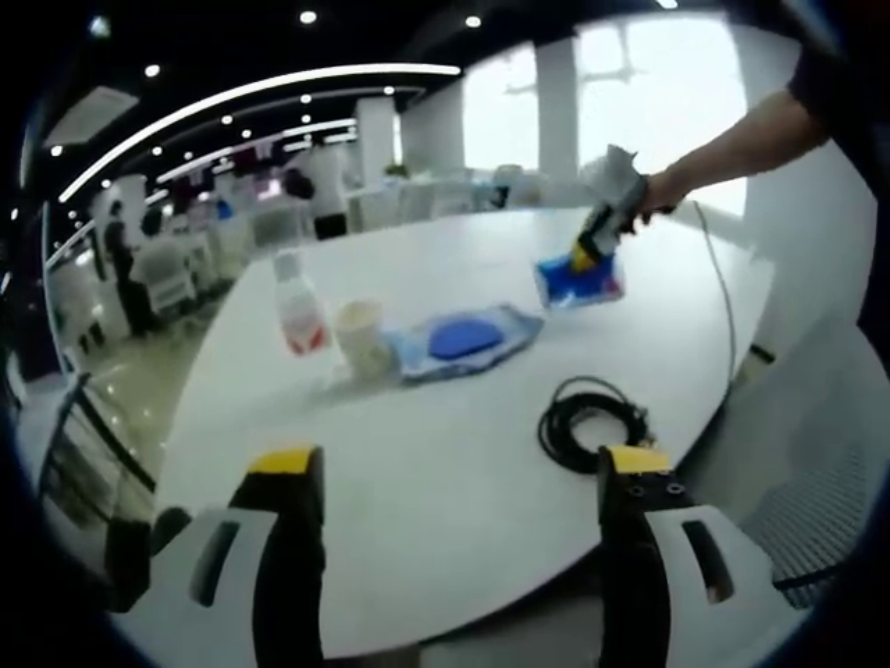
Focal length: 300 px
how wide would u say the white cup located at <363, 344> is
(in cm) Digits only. 5.0
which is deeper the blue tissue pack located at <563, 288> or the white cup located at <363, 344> blue tissue pack
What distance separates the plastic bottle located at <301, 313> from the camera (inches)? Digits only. 11.3
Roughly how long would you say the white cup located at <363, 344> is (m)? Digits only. 0.098
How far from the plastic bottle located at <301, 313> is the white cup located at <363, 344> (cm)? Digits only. 8.1
